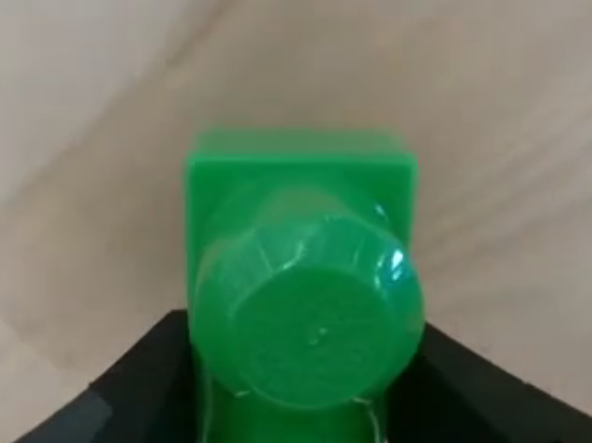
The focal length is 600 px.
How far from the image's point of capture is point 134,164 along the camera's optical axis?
10.8 centimetres

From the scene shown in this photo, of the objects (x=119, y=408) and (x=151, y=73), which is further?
(x=151, y=73)

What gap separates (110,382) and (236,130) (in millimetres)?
50

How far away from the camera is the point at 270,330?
7.0cm

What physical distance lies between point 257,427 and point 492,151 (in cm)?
6.8

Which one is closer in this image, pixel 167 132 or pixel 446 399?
pixel 446 399

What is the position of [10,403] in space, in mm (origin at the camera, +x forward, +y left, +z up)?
(120, 60, -38)

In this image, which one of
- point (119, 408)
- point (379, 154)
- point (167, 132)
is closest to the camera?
point (119, 408)

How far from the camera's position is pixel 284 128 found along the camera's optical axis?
0.355ft

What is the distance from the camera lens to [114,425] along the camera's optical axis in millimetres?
62

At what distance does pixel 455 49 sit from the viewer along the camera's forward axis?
0.355ft

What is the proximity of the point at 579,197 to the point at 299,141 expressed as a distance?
0.191 ft

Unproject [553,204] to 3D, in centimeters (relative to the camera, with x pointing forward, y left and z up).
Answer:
(11.9, -4.8, 0.3)

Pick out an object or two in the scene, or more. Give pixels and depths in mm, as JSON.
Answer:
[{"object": "green block", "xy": [301, 343], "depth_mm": 71}]

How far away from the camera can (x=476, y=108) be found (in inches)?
4.40

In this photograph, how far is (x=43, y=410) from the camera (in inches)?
4.75

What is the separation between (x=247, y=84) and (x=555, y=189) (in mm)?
61

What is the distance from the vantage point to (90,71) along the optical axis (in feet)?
0.335
